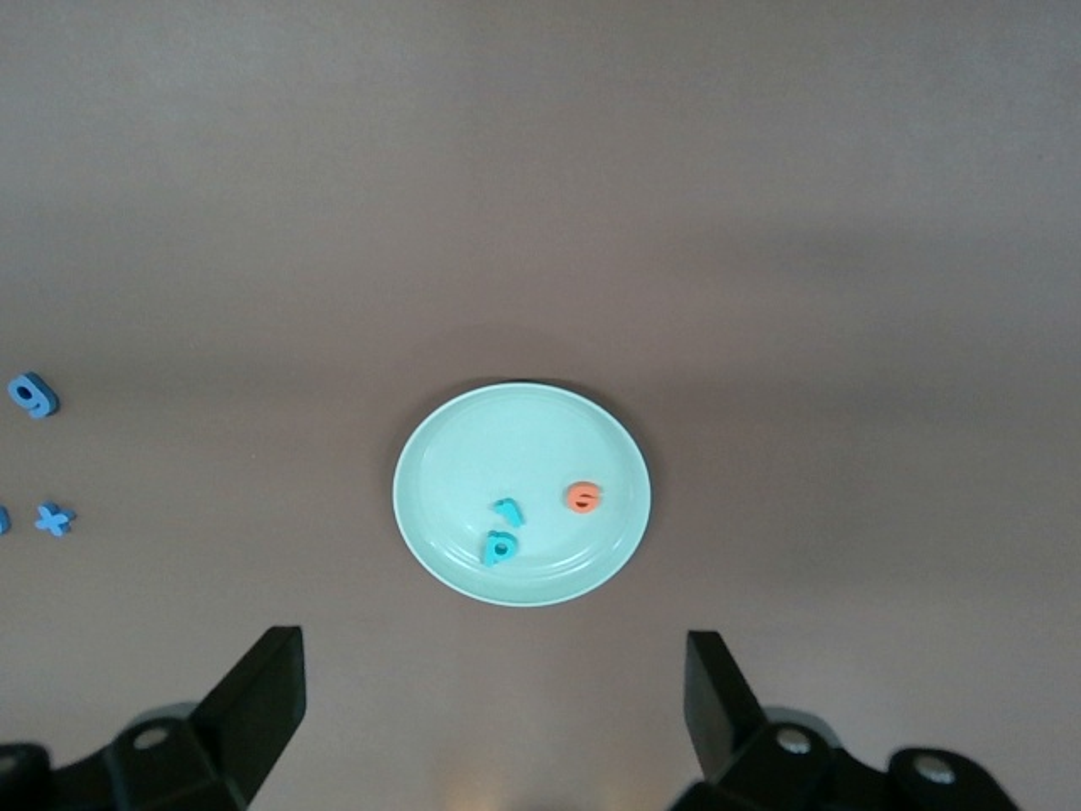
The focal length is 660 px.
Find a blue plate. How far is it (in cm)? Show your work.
Location: (509, 440)
Edges: (394, 495), (649, 495)
Span in the image = 649 - 394 = 255 px
Actual span ≈ 19.6 cm
Depth = focal length × actual span / span in the image = 660 × 19.6 / 255 = 50.7 cm
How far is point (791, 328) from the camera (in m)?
0.472
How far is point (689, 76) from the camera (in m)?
0.410
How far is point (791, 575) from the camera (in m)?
0.555
